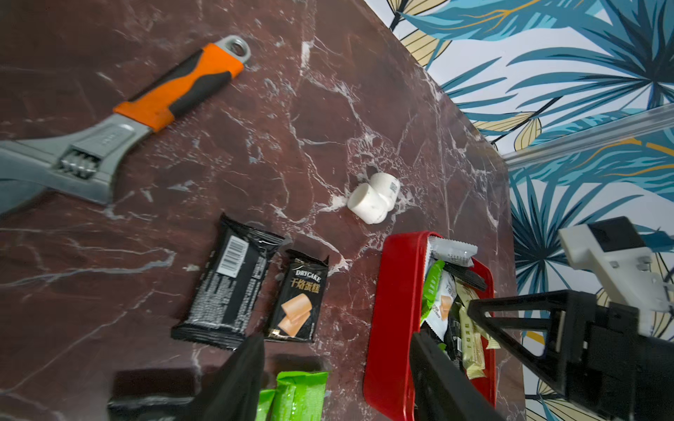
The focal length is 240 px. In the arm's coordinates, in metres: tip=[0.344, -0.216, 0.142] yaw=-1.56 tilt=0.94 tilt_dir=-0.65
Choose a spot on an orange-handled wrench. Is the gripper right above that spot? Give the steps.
Orange-handled wrench: at (175, 92)
Spot straight below the gripper: (240, 307)
Offset right in the image ≈ -0.059 m
Offset up in the image ≈ 0.145 m
Image right, in the arm's axes = (cos(yaw), sin(yaw)) = (cos(-1.56), sin(-1.56)) = (0.011, -1.000)
Image up, in the arm's axes = (-sin(yaw), cos(yaw)) = (1.000, 0.011)
Move = offset right × image right + offset up × image up = -0.059 × (0.011, -1.000) + 0.145 × (1.000, 0.011) = (0.144, 0.061) m
Goal = tip + move = (0.344, -0.216) + (0.144, 0.061) = (0.488, -0.155) m
Length of the move = √(0.144² + 0.061²) = 0.156 m
Lined up (within 0.02 m)? 0.156 ≥ 0.02, so no
